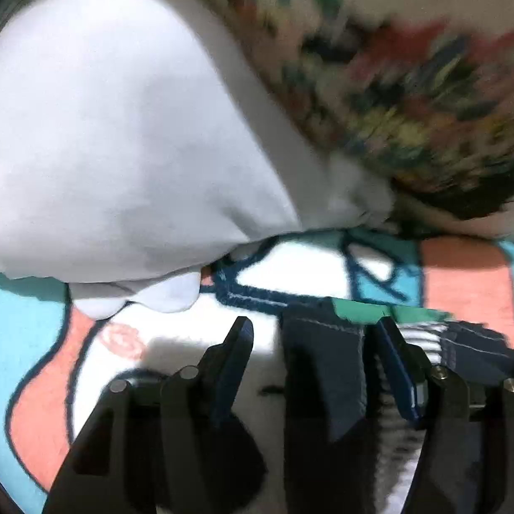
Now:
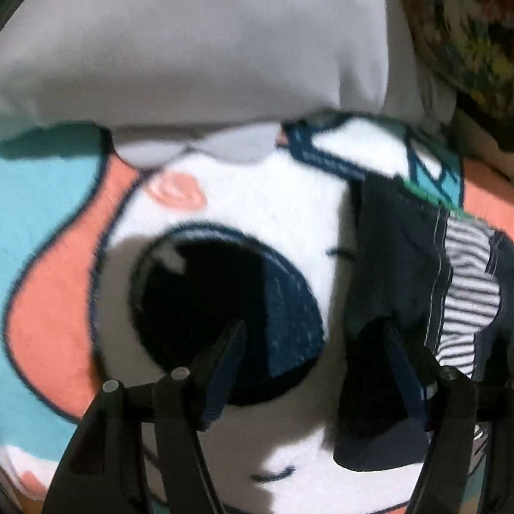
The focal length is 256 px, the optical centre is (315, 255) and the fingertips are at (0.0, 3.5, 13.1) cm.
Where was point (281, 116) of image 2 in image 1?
[197, 265]
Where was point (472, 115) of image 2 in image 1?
[412, 194]
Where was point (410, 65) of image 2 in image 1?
[314, 171]
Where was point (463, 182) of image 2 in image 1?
[421, 271]
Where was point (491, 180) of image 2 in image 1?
[460, 252]
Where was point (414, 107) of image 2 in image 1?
[341, 211]
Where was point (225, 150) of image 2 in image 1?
[156, 302]
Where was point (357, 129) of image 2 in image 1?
[283, 252]
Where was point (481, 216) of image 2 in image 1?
[447, 303]
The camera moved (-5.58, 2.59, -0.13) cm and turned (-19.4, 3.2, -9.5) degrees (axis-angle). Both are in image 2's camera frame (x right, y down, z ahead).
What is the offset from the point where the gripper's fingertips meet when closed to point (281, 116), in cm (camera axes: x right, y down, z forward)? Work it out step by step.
Match in image 1: (197, 265)
Lens distortion: too large to triangulate
Estimated depth ≈ 13.0 cm
Right of the camera ≈ -1.9 cm
Down from the camera ≈ -7.9 cm
From the fingertips = (right, down, depth) − fingertips = (-1.9, -7.9, 13.0) − (0.0, 3.5, 13.1) = (-1.9, -11.4, -0.1) cm
Would the fingertips close on that exact spot? no
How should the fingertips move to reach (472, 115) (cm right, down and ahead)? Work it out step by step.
Match in image 1: (412, 194)
Lens distortion: too large to triangulate
Estimated depth ≈ 15.3 cm
Right of the camera ≈ 12.6 cm
Down from the camera ≈ -11.2 cm
From the fingertips = (right, down, depth) − fingertips = (12.6, -11.2, 15.3) − (0.0, 3.5, 13.1) = (12.6, -14.7, 2.2) cm
Would the fingertips close on that exact spot? no
